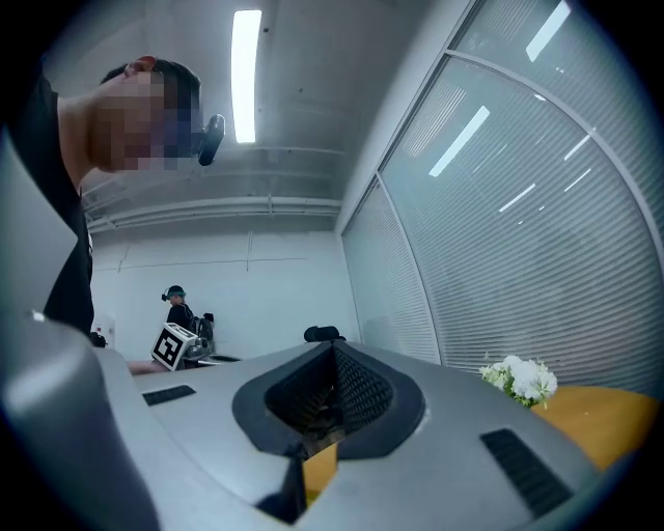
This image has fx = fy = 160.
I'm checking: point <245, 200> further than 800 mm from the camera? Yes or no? Yes.
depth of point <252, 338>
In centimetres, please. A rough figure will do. Approximately 168 cm.
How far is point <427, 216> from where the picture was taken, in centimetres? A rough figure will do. Approximately 86 cm.
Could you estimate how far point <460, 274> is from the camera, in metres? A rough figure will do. Approximately 0.68 m.
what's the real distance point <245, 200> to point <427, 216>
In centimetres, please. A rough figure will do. Approximately 200 cm.
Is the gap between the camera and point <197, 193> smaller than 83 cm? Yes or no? No.
